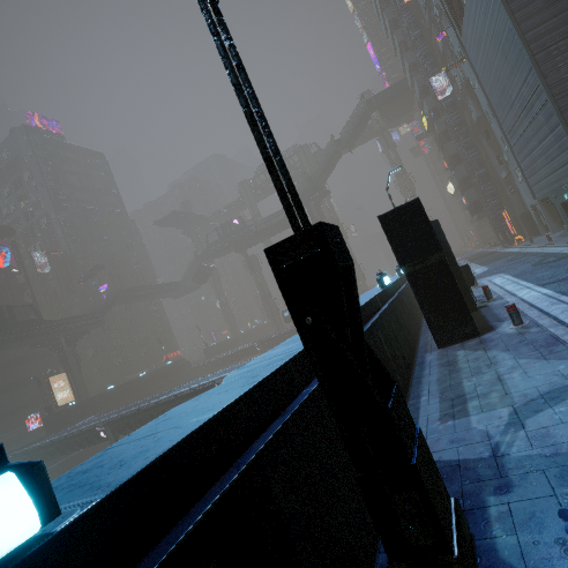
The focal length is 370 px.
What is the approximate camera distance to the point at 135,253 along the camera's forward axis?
7704 centimetres

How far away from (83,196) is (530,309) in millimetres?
81325

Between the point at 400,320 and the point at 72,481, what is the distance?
9003mm

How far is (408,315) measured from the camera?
39.2 feet

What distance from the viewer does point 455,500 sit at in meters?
3.32

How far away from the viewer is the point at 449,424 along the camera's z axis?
546cm

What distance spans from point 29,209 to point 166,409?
56014 mm

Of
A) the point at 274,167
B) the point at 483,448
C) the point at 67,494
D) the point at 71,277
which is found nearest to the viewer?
the point at 67,494

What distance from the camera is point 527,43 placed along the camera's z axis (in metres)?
16.1

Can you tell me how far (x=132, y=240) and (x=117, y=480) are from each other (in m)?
82.1

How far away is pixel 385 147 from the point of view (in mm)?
69574

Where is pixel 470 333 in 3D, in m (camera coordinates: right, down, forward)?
(4.80, 1.25, 9.29)

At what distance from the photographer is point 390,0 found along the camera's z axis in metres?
42.4

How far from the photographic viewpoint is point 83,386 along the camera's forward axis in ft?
163

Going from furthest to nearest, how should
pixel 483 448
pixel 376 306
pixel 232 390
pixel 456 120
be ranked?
pixel 456 120
pixel 376 306
pixel 483 448
pixel 232 390

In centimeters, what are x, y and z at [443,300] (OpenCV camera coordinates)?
(419, 43, 945)

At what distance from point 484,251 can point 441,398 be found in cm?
4619

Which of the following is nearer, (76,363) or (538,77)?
(538,77)

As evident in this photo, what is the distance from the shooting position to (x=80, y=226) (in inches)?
2742

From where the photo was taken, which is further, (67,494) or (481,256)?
(481,256)

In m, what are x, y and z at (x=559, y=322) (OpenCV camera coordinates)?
(6.05, 0.84, 7.84)

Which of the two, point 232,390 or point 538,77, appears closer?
point 232,390

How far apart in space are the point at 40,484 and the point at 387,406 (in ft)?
7.20
